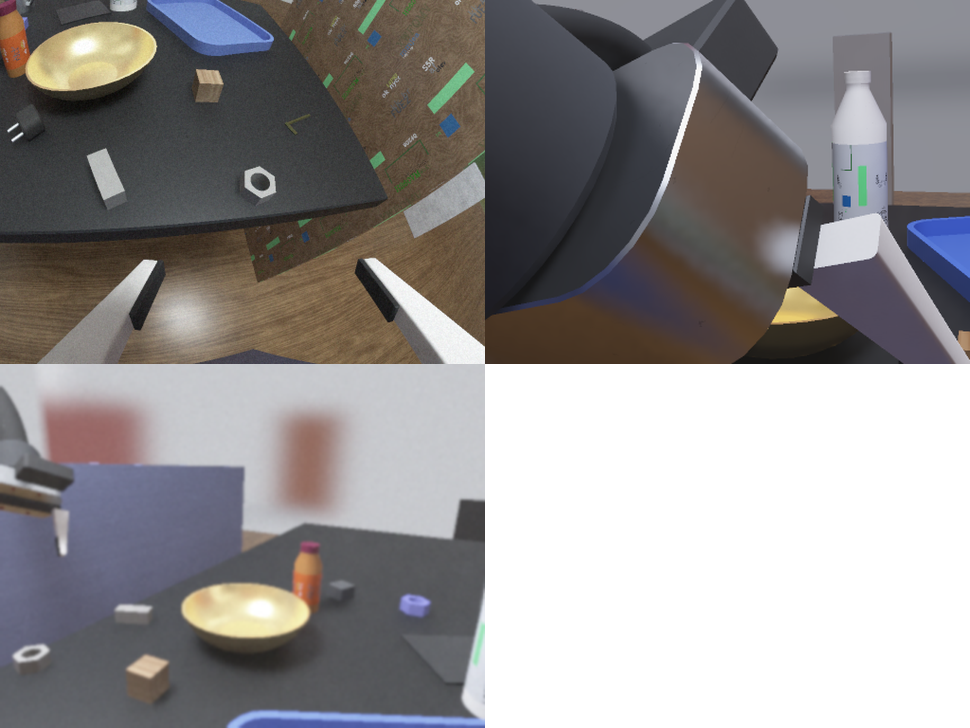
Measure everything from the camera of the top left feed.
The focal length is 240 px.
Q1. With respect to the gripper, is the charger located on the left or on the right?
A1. left

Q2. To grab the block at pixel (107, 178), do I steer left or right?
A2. left

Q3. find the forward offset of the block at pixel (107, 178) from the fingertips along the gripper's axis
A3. around 97mm

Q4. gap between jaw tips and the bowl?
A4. around 360mm

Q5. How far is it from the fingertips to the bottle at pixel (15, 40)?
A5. around 396mm

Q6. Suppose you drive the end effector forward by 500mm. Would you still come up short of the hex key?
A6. no

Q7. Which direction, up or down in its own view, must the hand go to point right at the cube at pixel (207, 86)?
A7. up

